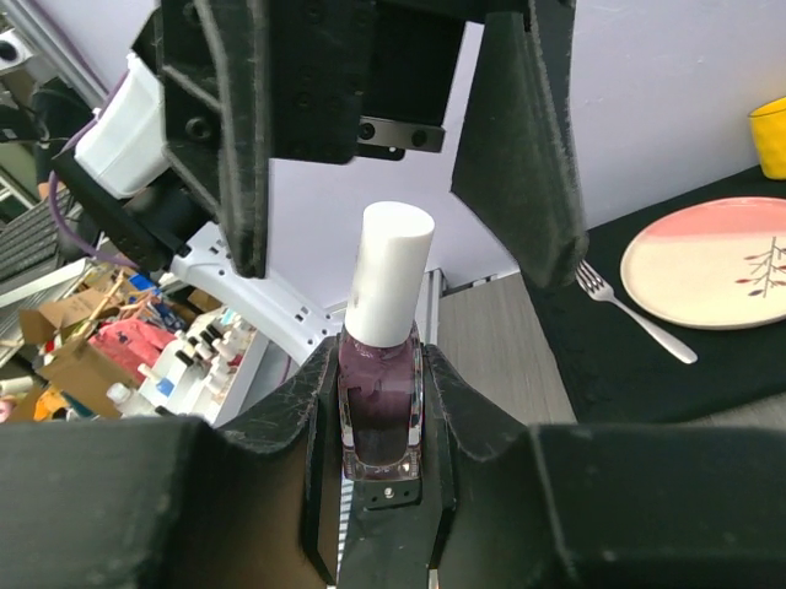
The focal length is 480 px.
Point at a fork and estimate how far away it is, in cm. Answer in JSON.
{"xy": [633, 313], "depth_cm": 54.3}
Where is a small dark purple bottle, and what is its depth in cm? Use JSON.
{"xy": [381, 405], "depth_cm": 11.2}
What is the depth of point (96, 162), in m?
0.379
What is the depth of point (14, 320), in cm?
298.2
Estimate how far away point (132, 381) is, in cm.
250.0
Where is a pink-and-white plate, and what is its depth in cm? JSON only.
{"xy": [712, 264], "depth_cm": 53.4}
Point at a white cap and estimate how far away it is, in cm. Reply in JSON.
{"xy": [391, 276], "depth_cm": 10.1}
